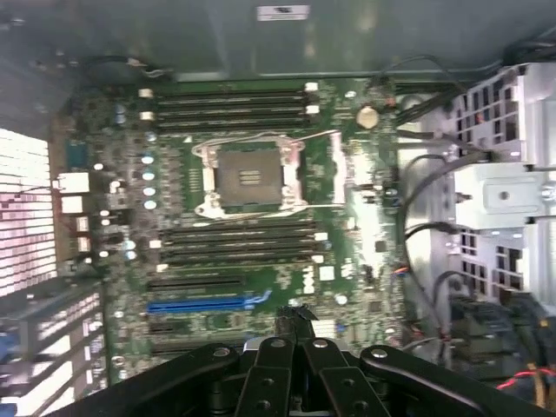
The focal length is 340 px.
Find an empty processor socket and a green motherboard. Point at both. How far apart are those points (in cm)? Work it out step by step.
Empty processor socket: at (249, 174), depth ≈ 31.9 cm
Green motherboard: at (347, 227), depth ≈ 32.6 cm
Difference across the image ≈ 10.5 cm
Depth difference = 32.6 - 31.9 = 0.7 cm
Straight-line distance = √(difference across the image² + depth difference²) = √(10.5² + 0.7²) = 10.5 cm
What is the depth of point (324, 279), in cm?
32.6
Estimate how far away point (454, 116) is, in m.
0.340
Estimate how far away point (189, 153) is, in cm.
31.7
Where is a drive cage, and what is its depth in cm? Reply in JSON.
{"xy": [504, 200], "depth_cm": 25.1}
